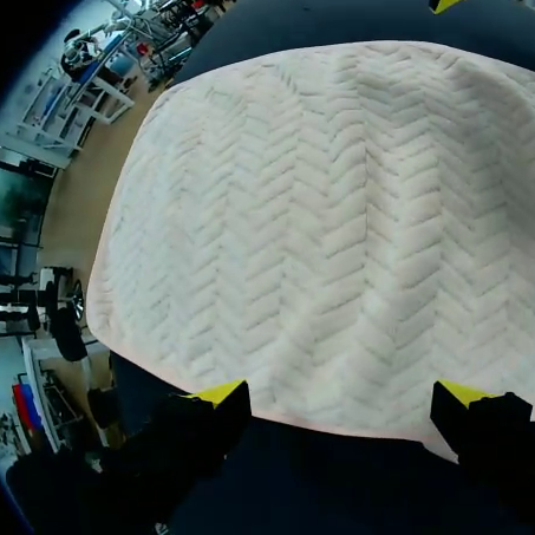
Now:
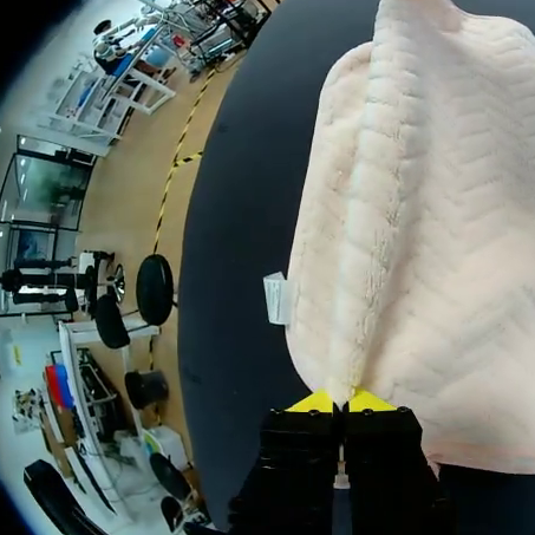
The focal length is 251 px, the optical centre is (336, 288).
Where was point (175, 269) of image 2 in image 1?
hidden
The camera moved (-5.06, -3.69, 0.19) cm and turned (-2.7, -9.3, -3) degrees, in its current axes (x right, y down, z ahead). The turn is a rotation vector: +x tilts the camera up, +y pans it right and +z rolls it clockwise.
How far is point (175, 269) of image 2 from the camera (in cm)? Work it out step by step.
Match in image 1: hidden, so can't triangulate
Estimated depth ≈ 122.3 cm
